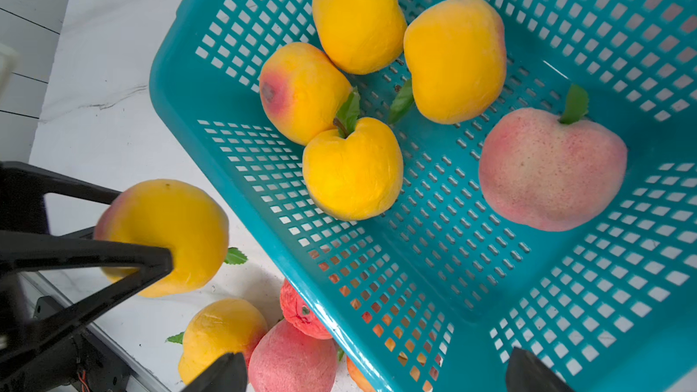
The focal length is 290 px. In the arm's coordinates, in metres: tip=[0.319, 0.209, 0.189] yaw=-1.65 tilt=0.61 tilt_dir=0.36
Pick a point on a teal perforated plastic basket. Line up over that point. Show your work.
Teal perforated plastic basket: at (435, 285)
Going straight down, the gripper lands at: (432, 282)
Error right in the image ≈ 0.002 m
Error up in the image ≈ -0.003 m
Image right, in the arm's axes = (cos(yaw), sin(yaw)) = (cos(-1.65), sin(-1.65)) = (-0.079, -0.997)
Image up, in the arm's axes = (-sin(yaw), cos(yaw)) = (0.997, -0.079)
Move = error right * image right + error up * image up = 0.002 * (-0.079, -0.997) + (-0.003) * (0.997, -0.079) = (-0.003, -0.002) m
New position = tip + move = (0.319, 0.209) + (-0.003, -0.002) = (0.316, 0.207) m
Length of the move = sqrt((-0.003)^2 + (-0.002)^2) = 0.004 m
Already lined up (within 0.02 m)? 0.004 < 0.02, so yes
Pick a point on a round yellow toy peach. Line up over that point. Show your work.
Round yellow toy peach: at (163, 213)
Going straight down, the gripper lands at: (432, 282)
Error right in the image ≈ -0.151 m
Error up in the image ≈ 0.051 m
Image right, in the arm's axes = (cos(yaw), sin(yaw)) = (cos(-1.65), sin(-1.65)) = (-0.079, -0.997)
Image up, in the arm's axes = (-sin(yaw), cos(yaw)) = (0.997, -0.079)
Move = error right * image right + error up * image up = -0.151 * (-0.079, -0.997) + 0.051 * (0.997, -0.079) = (0.063, 0.147) m
New position = tip + move = (0.319, 0.209) + (0.063, 0.147) = (0.382, 0.356) m
Length of the move = sqrt(0.063^2 + 0.147^2) = 0.160 m
Already lined up (within 0.02 m)? 0.160 >= 0.02, so no
